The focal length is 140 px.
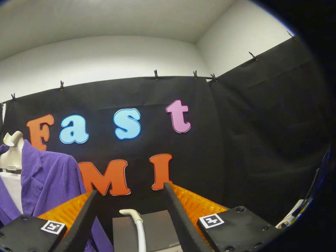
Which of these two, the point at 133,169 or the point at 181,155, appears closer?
the point at 133,169

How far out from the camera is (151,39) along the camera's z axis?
1559 millimetres

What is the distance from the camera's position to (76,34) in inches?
43.99

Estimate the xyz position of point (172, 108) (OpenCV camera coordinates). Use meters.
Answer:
(0.039, -0.166, 1.136)

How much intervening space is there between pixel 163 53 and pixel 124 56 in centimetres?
49.7

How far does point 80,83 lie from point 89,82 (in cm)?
13.3

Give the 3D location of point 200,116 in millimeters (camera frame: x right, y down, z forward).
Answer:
(294, -99, 1212)

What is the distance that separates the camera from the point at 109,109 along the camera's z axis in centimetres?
95.7

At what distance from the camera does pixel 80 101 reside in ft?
2.948

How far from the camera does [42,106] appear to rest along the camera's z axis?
0.780 metres

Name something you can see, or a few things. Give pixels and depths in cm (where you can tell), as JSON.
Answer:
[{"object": "white hose", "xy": [140, 239]}, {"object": "flat dark gray panel", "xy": [158, 231], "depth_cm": 41.5}, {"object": "white ceiling", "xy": [109, 13]}, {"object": "pale dummy", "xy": [12, 152], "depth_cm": 21.3}, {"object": "black cloth wall", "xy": [237, 145], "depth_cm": 112.8}, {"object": "purple jacket", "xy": [47, 184], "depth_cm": 22.6}]

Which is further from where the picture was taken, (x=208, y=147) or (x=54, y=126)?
(x=208, y=147)

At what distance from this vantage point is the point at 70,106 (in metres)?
0.863

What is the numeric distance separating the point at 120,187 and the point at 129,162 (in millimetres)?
218

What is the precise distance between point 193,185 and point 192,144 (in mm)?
382

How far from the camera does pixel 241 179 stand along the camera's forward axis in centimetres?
104.6

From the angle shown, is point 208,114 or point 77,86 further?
point 208,114

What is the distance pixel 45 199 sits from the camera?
0.208 m
